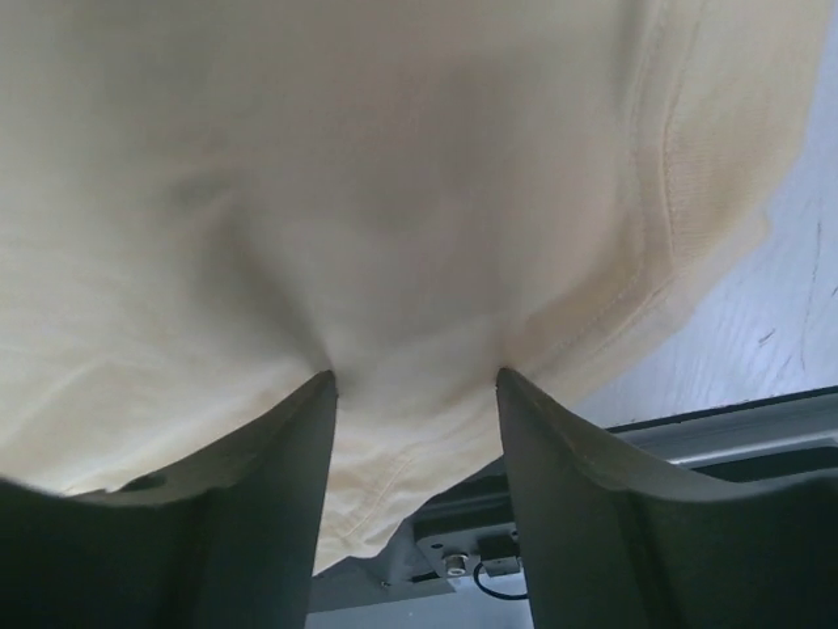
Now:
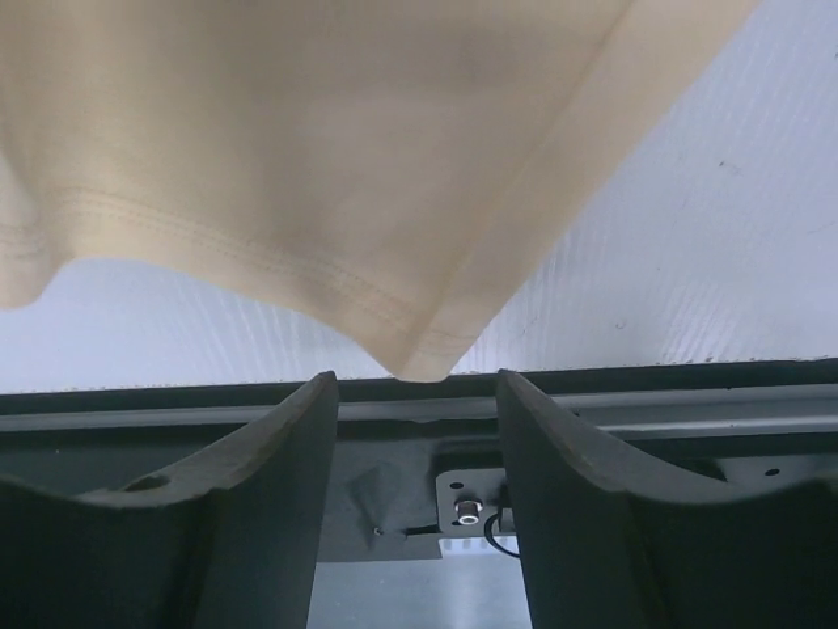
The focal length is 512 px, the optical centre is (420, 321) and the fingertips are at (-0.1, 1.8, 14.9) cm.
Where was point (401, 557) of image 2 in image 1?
[419, 595]
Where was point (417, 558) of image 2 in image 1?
[433, 594]
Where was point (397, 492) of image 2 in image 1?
[392, 555]
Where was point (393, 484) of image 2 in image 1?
[387, 551]
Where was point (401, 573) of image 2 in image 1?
[424, 606]
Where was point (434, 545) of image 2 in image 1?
[444, 583]
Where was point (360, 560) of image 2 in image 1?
[383, 601]
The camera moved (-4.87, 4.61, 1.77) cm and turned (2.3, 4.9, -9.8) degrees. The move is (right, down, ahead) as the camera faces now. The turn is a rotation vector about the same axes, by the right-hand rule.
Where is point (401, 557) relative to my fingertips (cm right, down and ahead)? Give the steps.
Same point in image 1: (419, 595)
Lens distortion: small
Corrected for the turn = (419, 595) rotated by (-2.3, -4.9, 9.8) degrees = (325, 616)
Parallax in x = 325 − 401 = -76 px
Pixels from centre = 325 − 420 = -95 px
Depth = (focal length × move right − pixels from centre × move ahead) / parallax = (512 × (-4.87) − (-95) × 1.77) / (-76) = (-2493.44 − (-168.15)) / (-76) = -2325.29 / (-76) = 30.6 cm
Right of the camera = (x − centre x) × depth / focal length = (401 − 420) × 30.6 / 512 = -1.1 cm
Down from the camera = (y − centre y) × depth / focal length = (557 − 321) × 30.6 / 512 = 14.1 cm
From the fingertips = (right, down, depth) − fingertips = (-1.1, 14.1, 30.6) − (-0.1, 1.8, 14.9) = (-1.0, 12.3, 15.7) cm
Would closing now pinch that exact spot? no
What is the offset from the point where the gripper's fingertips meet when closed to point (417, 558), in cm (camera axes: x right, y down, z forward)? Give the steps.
Same point in image 1: (433, 594)
Lens distortion: small
Corrected for the turn = (433, 594) rotated by (-2.3, -4.9, 9.8) degrees = (339, 617)
Parallax in x = 339 − 417 = -78 px
Pixels from centre = 339 − 420 = -81 px
Depth = (focal length × move right − pixels from centre × move ahead) / parallax = (512 × (-4.87) − (-81) × 1.77) / (-78) = (-2493.44 − (-143.37)) / (-78) = -2350.07 / (-78) = 30.1 cm
Right of the camera = (x − centre x) × depth / focal length = (417 − 420) × 30.1 / 512 = -0.2 cm
Down from the camera = (y − centre y) × depth / focal length = (558 − 321) × 30.1 / 512 = 13.9 cm
From the fingertips = (right, down, depth) − fingertips = (-0.2, 13.9, 30.1) − (-0.1, 1.8, 14.9) = (-0.1, 12.1, 15.2) cm
Would closing now pinch that exact spot? no
